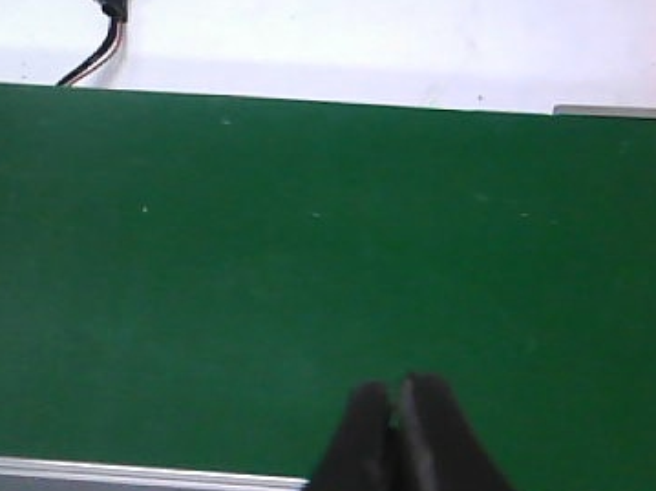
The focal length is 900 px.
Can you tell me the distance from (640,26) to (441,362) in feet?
0.792

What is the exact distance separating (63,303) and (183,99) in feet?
0.304

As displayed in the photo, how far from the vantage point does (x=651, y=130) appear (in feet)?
1.103

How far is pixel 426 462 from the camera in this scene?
90 millimetres

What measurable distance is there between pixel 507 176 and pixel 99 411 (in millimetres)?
165

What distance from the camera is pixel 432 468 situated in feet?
0.292

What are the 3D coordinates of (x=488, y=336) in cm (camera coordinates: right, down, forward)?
(5.5, 3.1, 30.6)

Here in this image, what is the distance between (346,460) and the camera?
9.1 centimetres

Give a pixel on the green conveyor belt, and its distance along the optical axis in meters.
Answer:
(273, 263), 0.326 meters

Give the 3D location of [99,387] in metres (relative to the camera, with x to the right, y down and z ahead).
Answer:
(-0.075, 0.047, 0.309)

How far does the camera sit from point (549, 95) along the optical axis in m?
0.431

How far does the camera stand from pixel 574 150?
0.336m

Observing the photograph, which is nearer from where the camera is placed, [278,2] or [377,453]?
[377,453]

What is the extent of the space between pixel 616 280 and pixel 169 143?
0.175 m

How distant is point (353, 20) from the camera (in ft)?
1.516

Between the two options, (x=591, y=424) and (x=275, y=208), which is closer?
(x=591, y=424)

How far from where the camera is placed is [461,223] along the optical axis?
0.326 m

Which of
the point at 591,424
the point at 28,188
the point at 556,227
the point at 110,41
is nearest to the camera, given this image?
the point at 591,424
